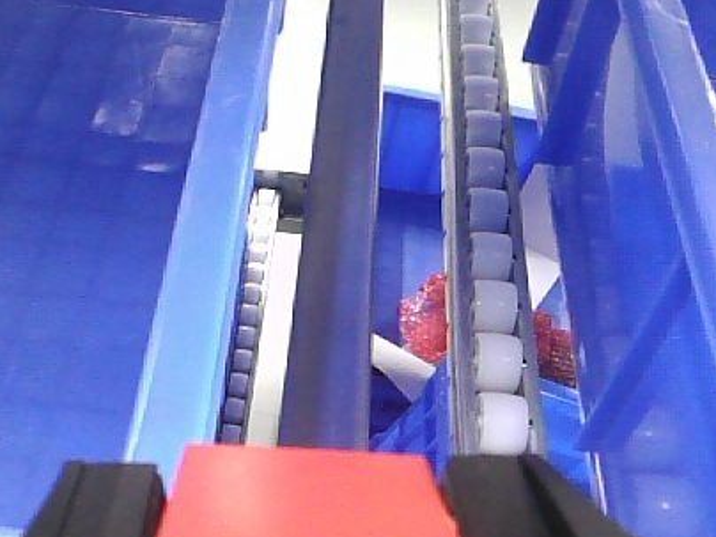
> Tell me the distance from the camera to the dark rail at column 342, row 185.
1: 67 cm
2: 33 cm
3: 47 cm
3: 47 cm
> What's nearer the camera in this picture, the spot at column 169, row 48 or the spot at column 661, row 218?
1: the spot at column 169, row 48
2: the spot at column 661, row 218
2: the spot at column 661, row 218
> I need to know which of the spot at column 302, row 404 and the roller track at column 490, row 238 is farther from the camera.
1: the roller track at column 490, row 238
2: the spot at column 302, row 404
1: the roller track at column 490, row 238
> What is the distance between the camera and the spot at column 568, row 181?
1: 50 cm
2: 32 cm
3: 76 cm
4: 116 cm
1: 50 cm
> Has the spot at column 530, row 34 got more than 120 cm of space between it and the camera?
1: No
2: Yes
1: No
